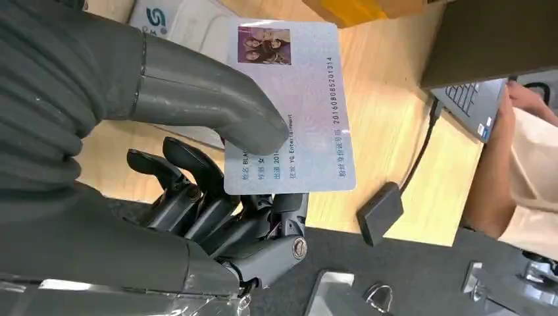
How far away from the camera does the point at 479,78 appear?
1.267ft

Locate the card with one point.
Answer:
(293, 106)
